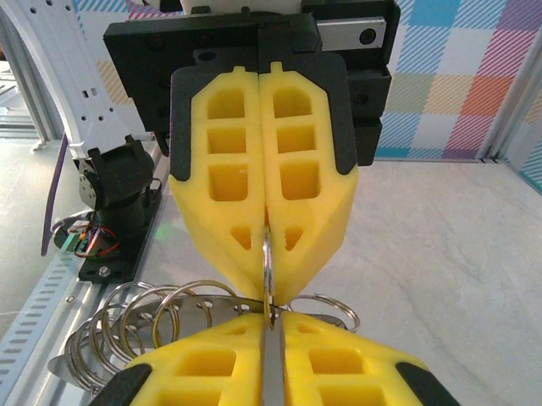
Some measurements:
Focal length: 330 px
Work out how far the surface at column 250, row 112 is from the surface at column 467, row 318. [centimetres] A rough figure will do. Return JSON. Answer: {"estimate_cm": 44}
What depth does the camera see the surface at column 250, row 112 at in centimetres? A rough figure will do. Return JSON. Answer: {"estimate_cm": 9}
Judging by depth only, is the surface at column 467, row 318 nearer to the viewer than the surface at column 218, row 165? Return JSON. Answer: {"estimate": false}
